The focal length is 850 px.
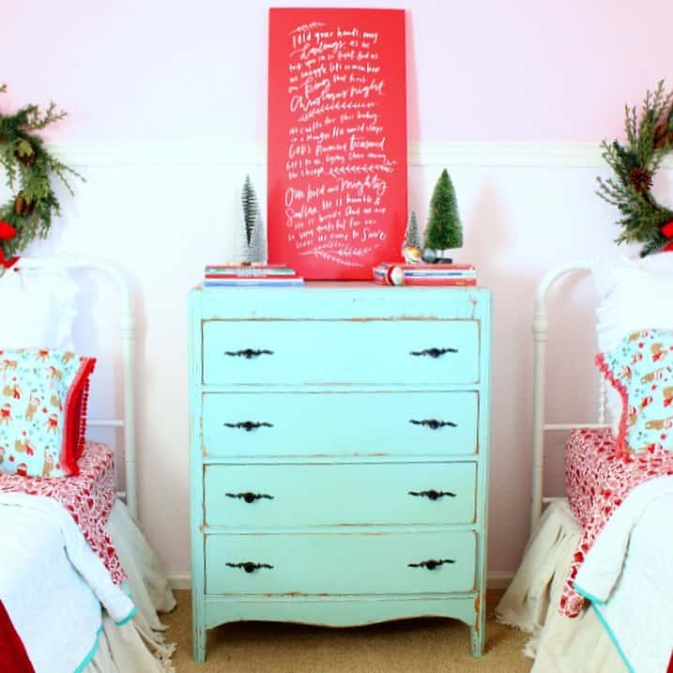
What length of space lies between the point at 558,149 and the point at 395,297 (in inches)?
33.0

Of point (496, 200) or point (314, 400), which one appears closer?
point (314, 400)

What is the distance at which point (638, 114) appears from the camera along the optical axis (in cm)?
260

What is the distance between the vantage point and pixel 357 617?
2.24 metres

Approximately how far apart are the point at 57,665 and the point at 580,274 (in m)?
1.85

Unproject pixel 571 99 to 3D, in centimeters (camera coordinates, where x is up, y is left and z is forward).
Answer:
(73, -72, 259)

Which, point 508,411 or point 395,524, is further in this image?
point 508,411

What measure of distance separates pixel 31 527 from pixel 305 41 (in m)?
1.59

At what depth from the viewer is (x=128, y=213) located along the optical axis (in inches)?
102

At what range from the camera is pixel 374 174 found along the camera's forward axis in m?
2.57

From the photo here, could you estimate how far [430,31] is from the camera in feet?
8.38

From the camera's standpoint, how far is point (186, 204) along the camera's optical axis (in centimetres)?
260

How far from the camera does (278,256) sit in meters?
2.59

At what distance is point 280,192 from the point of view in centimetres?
256

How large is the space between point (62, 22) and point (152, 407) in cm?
119

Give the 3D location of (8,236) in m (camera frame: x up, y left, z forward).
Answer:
(0.29, 0.96, 2.48)

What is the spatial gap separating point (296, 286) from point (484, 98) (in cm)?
89

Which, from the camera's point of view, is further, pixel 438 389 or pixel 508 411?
pixel 508 411

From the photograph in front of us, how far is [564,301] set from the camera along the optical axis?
2.68 metres

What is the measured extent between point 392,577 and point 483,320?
71 centimetres

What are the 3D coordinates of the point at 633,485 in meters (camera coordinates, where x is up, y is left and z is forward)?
(-0.35, -0.69, 1.98)
